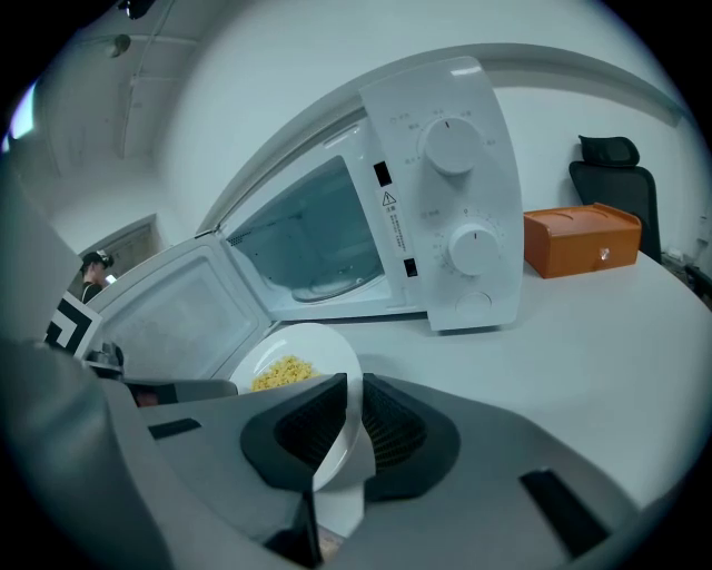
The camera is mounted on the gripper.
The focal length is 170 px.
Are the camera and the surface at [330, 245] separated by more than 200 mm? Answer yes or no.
yes
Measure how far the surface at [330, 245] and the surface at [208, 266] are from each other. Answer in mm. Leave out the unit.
343
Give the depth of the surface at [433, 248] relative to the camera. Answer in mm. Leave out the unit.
135
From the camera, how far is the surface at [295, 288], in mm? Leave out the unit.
404
